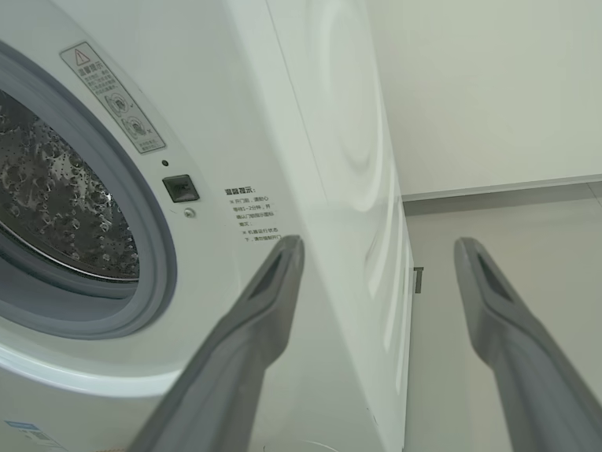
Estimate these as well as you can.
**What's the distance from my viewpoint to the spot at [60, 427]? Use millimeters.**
567 millimeters.

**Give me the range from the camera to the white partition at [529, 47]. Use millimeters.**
667 millimeters.

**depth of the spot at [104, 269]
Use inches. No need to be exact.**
20 inches.

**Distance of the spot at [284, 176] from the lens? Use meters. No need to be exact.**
0.25 meters.

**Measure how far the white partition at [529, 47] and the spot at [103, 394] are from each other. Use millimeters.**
862 millimeters.

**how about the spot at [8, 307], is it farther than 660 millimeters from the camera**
No.

